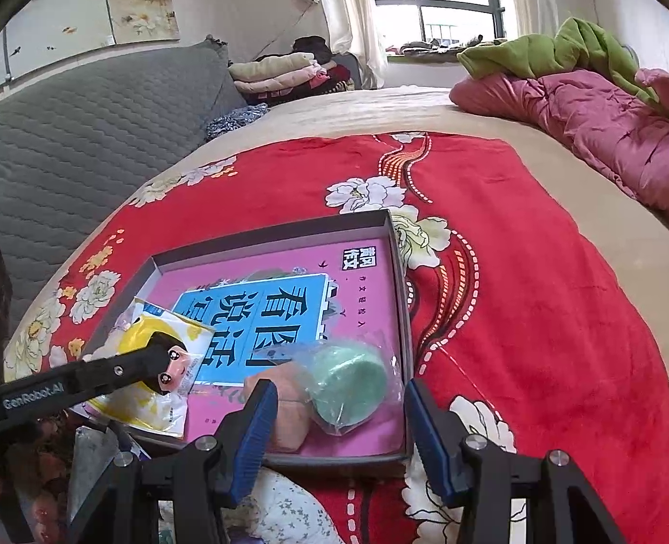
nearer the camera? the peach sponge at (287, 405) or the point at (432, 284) The peach sponge at (287, 405).
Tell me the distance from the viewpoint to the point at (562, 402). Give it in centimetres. 13.0 centimetres.
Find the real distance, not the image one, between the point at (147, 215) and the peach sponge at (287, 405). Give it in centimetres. 53.4 centimetres.
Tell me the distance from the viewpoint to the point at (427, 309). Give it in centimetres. 20.8 centimetres.
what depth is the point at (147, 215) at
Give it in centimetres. 49.5 centimetres.
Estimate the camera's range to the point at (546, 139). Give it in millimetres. 540 millimetres.
